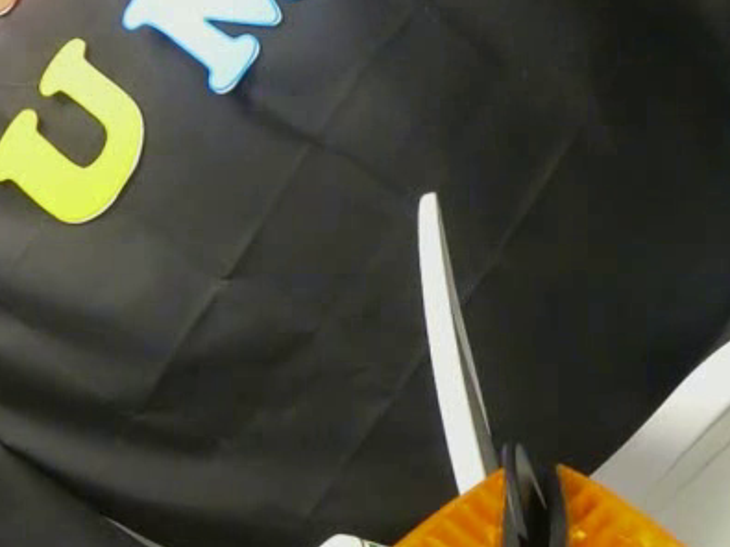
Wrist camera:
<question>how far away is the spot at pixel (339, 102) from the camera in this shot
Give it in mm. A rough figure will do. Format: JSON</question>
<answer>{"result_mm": 995}</answer>
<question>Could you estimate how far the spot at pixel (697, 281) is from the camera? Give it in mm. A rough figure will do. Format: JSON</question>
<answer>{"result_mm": 1038}</answer>
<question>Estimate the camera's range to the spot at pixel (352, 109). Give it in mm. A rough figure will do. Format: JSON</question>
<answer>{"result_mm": 996}</answer>
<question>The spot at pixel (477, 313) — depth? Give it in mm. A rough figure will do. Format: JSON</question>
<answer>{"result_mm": 1027}</answer>
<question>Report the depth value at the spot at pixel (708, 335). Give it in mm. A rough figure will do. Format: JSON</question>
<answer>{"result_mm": 1049}</answer>
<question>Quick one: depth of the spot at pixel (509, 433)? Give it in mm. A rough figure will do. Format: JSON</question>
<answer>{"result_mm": 1049}</answer>
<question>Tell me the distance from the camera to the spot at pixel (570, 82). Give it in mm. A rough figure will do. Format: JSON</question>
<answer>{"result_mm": 994}</answer>
